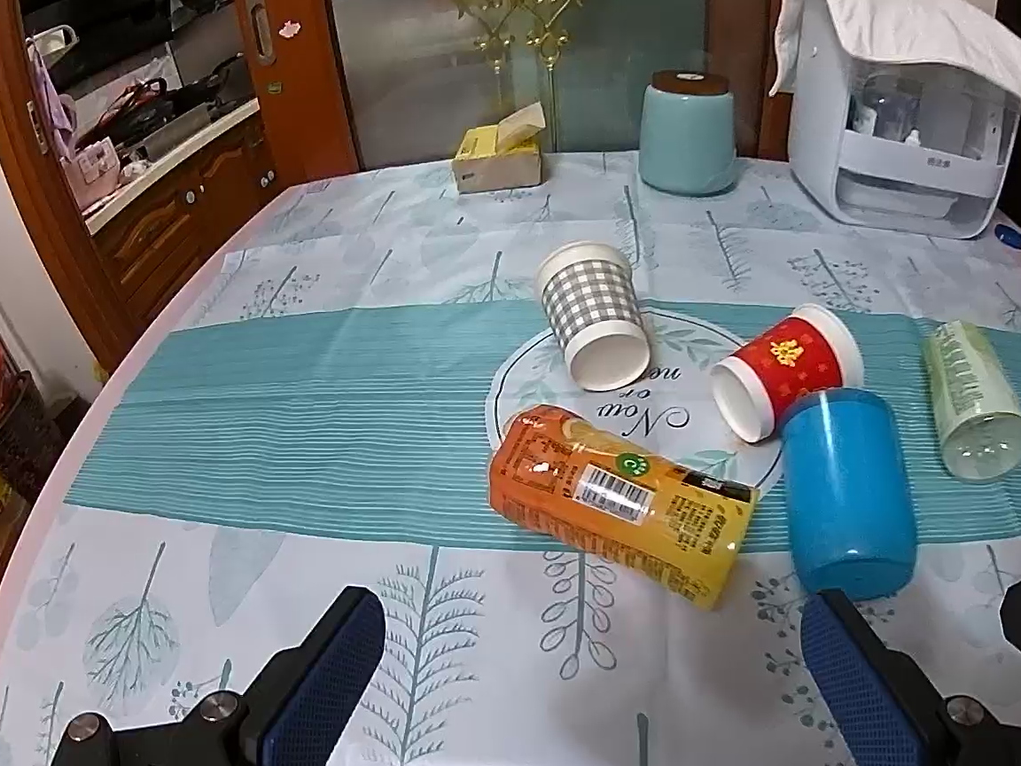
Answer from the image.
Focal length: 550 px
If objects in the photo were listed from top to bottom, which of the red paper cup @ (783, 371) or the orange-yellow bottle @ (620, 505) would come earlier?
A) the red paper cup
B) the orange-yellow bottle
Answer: A) the red paper cup
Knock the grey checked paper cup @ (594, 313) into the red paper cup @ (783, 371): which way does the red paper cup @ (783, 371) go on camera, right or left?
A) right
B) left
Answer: A) right
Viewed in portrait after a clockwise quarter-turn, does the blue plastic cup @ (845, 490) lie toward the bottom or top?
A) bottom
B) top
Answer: A) bottom
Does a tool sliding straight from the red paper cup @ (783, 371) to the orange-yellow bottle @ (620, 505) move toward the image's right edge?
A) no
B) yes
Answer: A) no
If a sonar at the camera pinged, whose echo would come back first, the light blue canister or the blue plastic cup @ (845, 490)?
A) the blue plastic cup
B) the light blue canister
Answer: A) the blue plastic cup
